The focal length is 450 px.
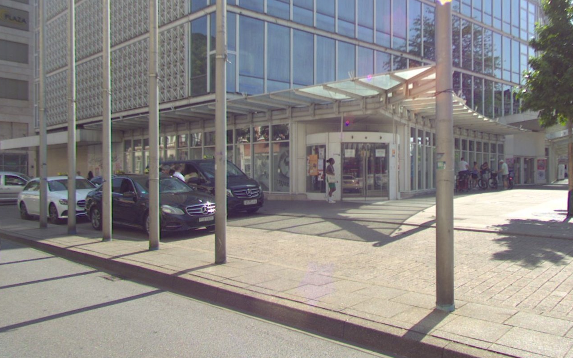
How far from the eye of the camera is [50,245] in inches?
387

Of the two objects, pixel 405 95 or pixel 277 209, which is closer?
pixel 405 95

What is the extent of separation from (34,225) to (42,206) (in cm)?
117

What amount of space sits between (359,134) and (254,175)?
5961mm

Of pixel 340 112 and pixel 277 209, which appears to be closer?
pixel 277 209

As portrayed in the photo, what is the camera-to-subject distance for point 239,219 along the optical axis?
543 inches

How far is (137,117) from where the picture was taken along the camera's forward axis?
91.5 ft

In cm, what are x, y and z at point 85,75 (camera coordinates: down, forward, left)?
(-705, 3219, 1402)

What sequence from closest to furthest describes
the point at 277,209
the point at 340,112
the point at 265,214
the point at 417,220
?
the point at 417,220, the point at 265,214, the point at 277,209, the point at 340,112

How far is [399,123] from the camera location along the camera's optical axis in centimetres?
1996

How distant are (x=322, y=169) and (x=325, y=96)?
117 inches

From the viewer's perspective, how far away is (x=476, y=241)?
846 cm

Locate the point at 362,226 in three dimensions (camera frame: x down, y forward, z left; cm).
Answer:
(115, 1103, -191)

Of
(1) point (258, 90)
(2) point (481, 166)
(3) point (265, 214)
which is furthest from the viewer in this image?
(2) point (481, 166)

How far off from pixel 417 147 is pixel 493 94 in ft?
64.0

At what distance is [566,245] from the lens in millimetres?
7768

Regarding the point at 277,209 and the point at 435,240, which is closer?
the point at 435,240

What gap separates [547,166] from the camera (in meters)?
37.4

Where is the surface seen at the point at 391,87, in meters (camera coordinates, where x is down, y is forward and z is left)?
(-3.00, 14.75, -3.55)

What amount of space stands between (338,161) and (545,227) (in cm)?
914

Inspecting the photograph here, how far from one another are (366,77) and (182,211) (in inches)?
274

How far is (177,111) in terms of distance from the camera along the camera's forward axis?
21180 mm

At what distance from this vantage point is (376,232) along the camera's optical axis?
33.2 ft
